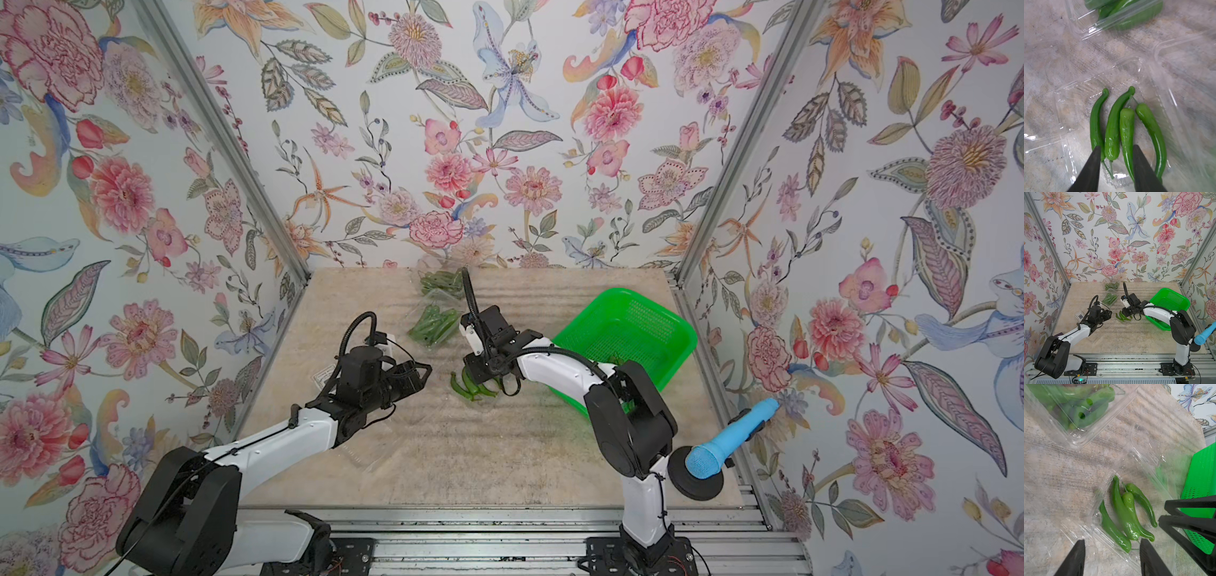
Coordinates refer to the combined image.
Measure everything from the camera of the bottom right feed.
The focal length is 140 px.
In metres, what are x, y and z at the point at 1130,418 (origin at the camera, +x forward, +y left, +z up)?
(0.317, -0.025, 0.137)

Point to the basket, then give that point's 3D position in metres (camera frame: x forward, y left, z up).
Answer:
(1211, 474), at (0.347, -0.224, 0.015)

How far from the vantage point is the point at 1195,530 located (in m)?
0.145

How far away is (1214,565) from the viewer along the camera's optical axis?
0.144m

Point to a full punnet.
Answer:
(1081, 436)

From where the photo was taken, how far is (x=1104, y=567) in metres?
0.205

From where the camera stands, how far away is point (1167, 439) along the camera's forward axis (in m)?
0.420

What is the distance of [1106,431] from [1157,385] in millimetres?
336

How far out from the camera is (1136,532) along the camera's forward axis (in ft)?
0.713

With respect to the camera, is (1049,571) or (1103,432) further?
(1103,432)

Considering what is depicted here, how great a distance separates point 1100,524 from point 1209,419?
29.16 inches

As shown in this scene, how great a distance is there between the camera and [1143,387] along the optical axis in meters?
0.389

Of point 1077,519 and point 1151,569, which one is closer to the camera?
point 1151,569

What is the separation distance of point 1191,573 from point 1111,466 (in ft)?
1.057

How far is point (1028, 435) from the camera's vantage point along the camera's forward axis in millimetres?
165

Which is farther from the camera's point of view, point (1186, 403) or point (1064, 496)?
point (1186, 403)

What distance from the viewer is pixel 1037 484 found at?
16.3 centimetres

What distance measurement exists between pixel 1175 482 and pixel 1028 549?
1.201 ft

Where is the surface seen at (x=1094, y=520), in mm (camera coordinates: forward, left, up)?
(207, 38, -56)
